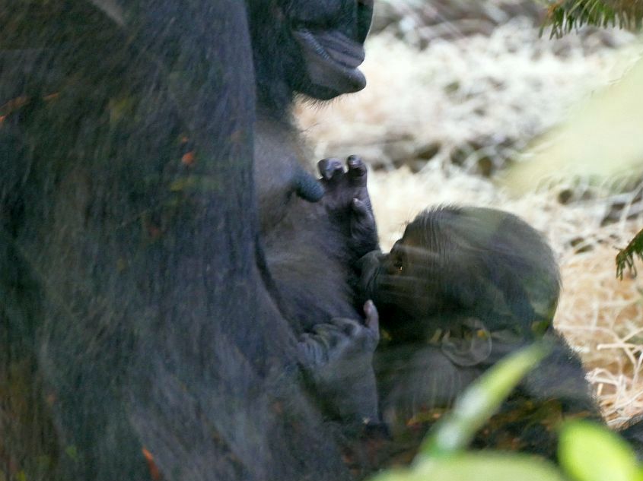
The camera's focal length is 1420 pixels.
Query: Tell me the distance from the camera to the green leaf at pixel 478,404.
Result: 50.4 cm.
